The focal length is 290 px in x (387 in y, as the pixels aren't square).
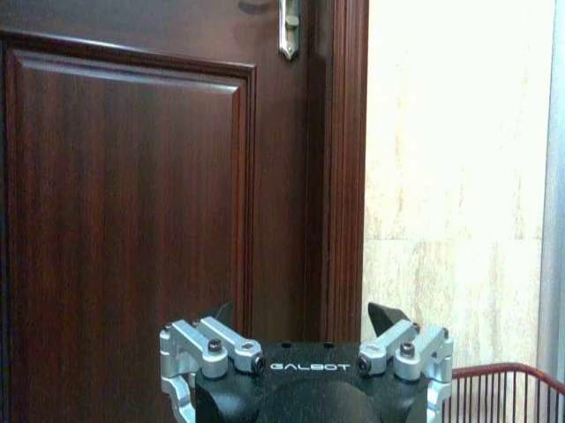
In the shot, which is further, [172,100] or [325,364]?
[172,100]

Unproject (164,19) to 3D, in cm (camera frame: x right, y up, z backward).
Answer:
(-23.7, 28.0, -55.1)

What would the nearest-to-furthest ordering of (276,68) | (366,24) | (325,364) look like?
(325,364) < (366,24) < (276,68)

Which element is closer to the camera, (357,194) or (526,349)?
(357,194)

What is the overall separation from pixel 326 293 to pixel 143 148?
40.5 cm

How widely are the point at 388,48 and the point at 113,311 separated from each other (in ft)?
2.155

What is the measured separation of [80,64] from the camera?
1.705ft

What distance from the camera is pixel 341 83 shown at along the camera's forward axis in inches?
20.70

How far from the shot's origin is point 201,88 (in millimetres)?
574

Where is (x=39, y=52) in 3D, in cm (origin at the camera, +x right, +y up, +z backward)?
(-43.5, 21.2, -50.3)

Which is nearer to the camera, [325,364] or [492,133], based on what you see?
[325,364]

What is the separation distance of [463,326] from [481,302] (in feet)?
0.193

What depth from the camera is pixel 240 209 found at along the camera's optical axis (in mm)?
602

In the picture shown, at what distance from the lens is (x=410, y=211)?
587 millimetres

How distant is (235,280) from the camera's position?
0.607m

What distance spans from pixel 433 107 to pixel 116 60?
0.621 metres

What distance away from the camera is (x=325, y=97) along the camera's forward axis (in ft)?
1.784

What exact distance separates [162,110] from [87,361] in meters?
0.388

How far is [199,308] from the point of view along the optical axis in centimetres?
59.3

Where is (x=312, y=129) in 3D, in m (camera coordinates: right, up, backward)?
(0.050, 0.131, -0.593)

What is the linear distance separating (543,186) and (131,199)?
90.4 centimetres

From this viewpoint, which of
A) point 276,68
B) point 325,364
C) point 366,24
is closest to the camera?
point 325,364

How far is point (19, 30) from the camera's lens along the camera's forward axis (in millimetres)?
493
